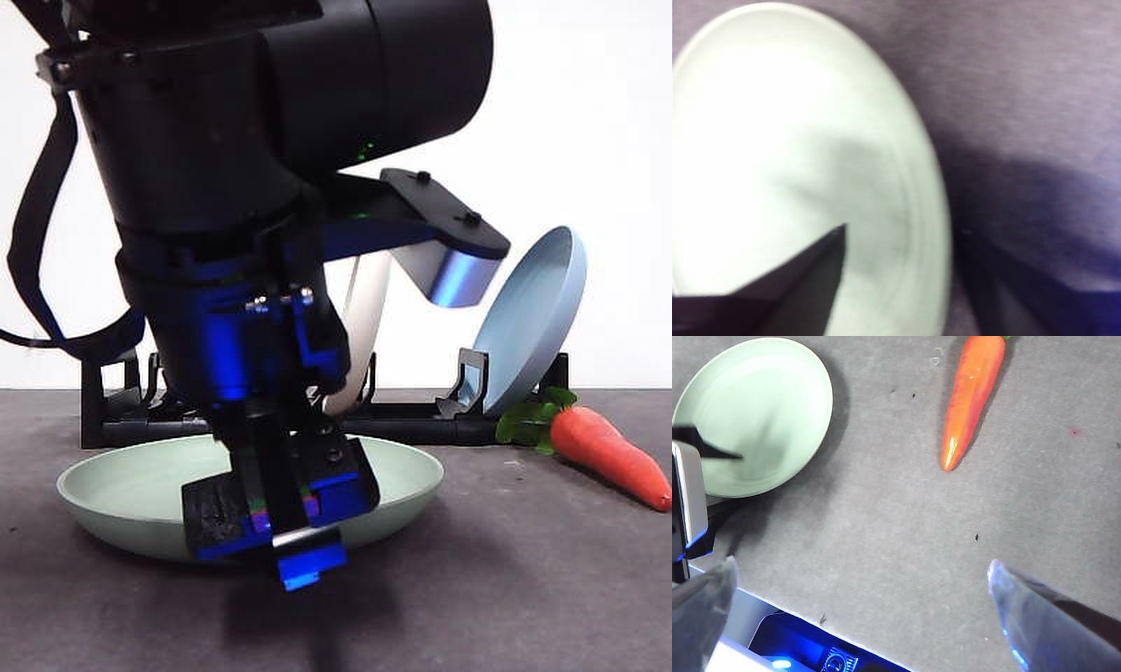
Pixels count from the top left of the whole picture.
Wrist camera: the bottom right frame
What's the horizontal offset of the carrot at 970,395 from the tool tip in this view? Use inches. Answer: right by 3.8 in
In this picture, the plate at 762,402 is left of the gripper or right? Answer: left
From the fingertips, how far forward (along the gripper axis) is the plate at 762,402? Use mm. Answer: 333 mm
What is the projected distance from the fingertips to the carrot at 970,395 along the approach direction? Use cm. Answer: 23.8 cm
